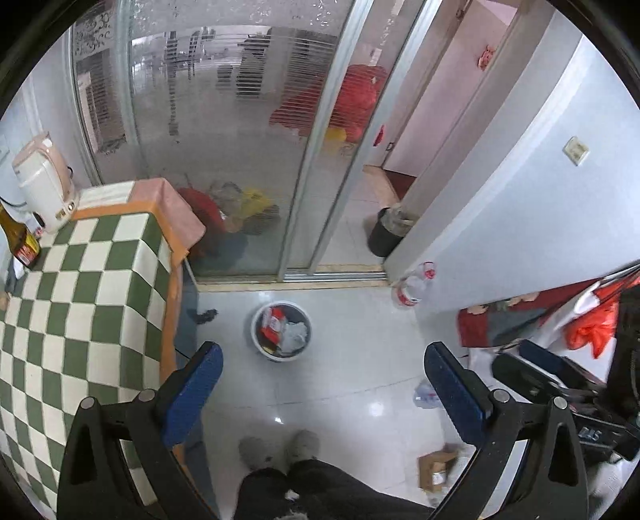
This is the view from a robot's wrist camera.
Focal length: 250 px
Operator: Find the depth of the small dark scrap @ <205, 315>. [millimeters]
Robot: 1122 mm
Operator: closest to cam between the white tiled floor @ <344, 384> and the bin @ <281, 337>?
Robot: the bin
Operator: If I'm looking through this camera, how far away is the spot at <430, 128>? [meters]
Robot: 1.870 m
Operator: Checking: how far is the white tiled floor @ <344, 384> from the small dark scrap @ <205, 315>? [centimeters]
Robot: 78.5 cm
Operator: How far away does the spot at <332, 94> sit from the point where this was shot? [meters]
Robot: 0.503 m
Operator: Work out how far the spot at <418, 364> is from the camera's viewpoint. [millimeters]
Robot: 1319 mm
